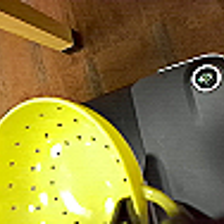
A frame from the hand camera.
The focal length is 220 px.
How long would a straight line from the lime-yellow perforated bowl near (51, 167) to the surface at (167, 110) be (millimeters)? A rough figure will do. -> 339 mm
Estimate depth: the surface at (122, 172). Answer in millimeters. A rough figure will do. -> 163 mm
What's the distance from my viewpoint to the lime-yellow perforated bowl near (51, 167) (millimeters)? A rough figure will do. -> 181 mm
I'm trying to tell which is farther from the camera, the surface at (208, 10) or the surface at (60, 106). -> the surface at (208, 10)
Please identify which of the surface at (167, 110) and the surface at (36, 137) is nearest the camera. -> the surface at (36, 137)
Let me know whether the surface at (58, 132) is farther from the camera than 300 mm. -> no
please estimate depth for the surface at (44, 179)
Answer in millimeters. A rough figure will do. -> 178 mm
